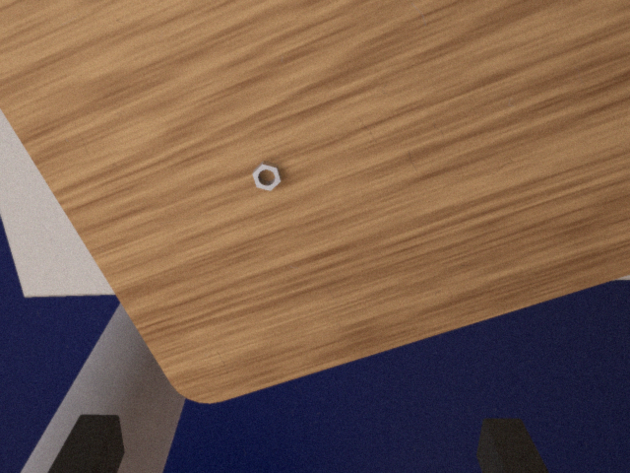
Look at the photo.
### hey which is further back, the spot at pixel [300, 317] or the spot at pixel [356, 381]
spot at pixel [356, 381]

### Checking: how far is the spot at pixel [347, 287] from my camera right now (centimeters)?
24.9

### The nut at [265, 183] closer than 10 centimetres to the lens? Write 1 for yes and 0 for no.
0

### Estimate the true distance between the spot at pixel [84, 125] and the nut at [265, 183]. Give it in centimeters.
7.2

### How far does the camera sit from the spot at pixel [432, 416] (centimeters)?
132.1

